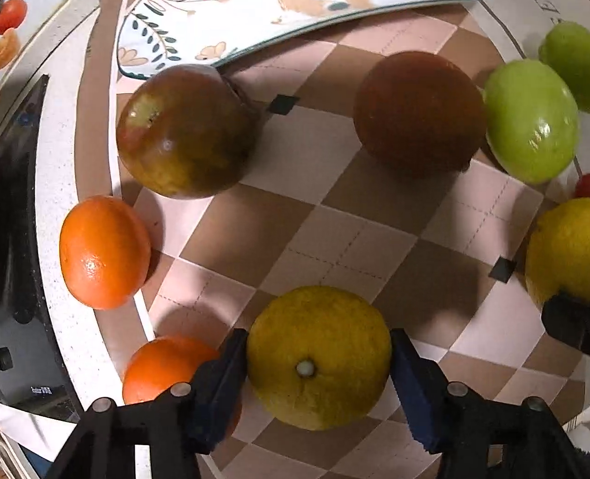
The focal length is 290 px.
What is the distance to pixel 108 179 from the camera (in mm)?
163

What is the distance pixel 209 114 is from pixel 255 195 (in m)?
0.053

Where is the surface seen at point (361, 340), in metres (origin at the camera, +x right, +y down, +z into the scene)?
(0.022, 0.034, 0.088)

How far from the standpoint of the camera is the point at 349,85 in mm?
133

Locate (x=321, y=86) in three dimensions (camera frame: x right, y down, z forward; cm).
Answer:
(1.3, -8.2, 13.6)

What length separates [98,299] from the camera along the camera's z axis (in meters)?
0.118

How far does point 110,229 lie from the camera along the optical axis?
0.116 m

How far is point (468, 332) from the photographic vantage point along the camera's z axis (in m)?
0.117

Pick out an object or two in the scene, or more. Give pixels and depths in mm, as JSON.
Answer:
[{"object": "checkered mat", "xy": [315, 231], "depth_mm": 134}, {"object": "round yellow lemon", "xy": [318, 357], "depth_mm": 84}, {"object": "dark mottled fruit", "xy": [185, 131], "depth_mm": 93}, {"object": "brown-red fruit", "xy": [420, 113], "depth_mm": 80}]

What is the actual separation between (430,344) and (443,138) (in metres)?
0.095

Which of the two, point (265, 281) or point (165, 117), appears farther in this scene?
point (265, 281)

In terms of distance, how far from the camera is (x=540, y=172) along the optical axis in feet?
0.280

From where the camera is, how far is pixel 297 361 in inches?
3.33

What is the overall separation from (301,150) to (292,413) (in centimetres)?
11.6

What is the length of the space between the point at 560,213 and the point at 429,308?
7.6 cm

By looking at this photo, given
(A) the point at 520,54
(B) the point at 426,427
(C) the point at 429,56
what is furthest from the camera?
(A) the point at 520,54

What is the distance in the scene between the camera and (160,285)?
0.150 metres

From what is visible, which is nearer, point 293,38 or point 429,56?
point 429,56
